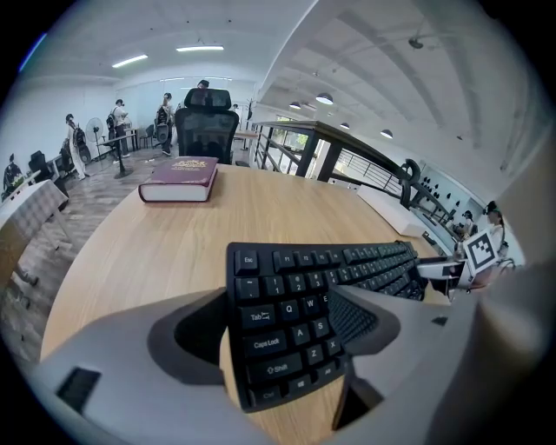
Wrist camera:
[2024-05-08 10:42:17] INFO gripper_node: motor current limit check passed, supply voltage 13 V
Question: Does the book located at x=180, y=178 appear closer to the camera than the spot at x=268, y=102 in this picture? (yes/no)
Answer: yes

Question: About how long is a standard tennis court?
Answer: A standard tennis court is about 23.8 metres (78 feet) long.

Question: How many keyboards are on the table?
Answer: There is one keyboard on the table.

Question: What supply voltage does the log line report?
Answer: 13 V

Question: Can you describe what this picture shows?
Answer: A gripper is holding a black object over a wooden table in a large bright room, with an office chair and several people in the background.

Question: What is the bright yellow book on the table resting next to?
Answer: The book isn't yellow; it's dark red or maroon.

